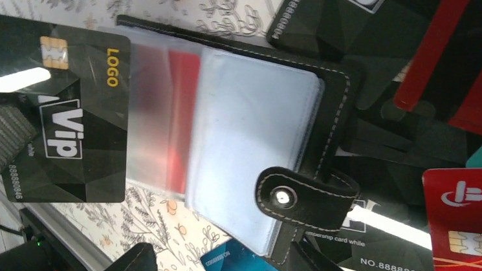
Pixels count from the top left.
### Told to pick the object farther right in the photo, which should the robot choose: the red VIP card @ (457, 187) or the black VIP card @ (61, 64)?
the red VIP card

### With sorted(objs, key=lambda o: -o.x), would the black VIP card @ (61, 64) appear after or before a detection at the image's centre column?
after

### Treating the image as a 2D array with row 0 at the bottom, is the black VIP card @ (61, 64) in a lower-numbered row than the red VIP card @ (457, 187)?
no

